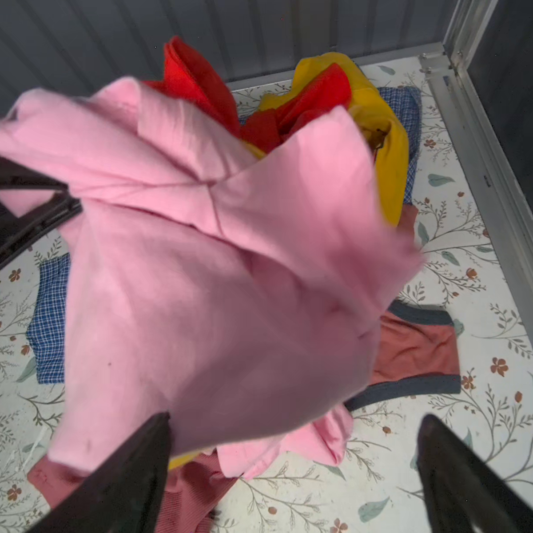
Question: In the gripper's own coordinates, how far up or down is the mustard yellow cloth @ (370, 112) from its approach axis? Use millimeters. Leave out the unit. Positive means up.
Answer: 76

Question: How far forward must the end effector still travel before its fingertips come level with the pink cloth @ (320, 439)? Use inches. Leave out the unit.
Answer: 4.3

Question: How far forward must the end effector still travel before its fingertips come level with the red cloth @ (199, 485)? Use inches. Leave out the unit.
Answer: 3.5

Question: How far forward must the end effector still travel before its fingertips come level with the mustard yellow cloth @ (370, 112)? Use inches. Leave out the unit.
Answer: 10.8

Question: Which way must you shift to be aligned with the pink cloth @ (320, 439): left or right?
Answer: right

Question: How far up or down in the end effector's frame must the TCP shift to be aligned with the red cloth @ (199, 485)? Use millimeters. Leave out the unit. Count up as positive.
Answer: -196

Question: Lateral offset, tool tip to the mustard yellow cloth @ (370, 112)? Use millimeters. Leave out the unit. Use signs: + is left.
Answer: -82

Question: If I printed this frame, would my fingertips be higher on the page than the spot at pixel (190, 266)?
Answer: no

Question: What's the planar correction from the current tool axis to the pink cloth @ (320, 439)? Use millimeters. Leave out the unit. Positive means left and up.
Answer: (-25, -168)

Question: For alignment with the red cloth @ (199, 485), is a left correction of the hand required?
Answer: yes

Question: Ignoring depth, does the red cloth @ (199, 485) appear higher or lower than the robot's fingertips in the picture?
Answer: lower

